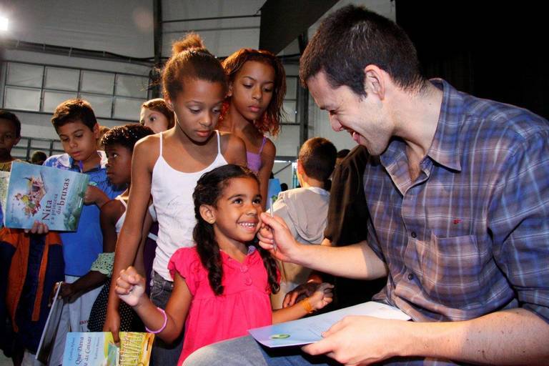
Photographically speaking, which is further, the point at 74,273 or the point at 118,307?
the point at 74,273

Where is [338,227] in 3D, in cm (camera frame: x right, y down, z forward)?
(28, 20, 200)

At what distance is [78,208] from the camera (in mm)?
2402

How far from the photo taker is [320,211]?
2.97 meters

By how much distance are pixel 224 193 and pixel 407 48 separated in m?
0.85

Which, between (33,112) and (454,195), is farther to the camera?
(33,112)

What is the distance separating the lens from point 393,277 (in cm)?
139

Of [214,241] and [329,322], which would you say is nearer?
[329,322]

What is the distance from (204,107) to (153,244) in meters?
0.77

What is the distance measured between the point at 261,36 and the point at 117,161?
20.9 feet

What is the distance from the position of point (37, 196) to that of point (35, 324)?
70cm

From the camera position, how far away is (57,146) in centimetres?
1302

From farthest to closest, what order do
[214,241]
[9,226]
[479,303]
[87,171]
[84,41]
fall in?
[84,41]
[87,171]
[9,226]
[214,241]
[479,303]

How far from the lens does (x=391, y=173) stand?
1384mm

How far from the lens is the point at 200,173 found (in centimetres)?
184

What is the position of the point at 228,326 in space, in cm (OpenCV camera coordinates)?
(-17, 51, 163)

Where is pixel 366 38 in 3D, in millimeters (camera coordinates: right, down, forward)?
(250, -393, 1234)

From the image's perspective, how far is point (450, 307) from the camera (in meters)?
1.18

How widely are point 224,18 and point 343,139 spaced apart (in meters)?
4.86

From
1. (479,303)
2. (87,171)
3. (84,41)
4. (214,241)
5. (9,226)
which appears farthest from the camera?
(84,41)

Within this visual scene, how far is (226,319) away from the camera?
5.36 ft

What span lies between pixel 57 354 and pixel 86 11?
12254 millimetres

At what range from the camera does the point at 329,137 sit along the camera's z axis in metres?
11.9
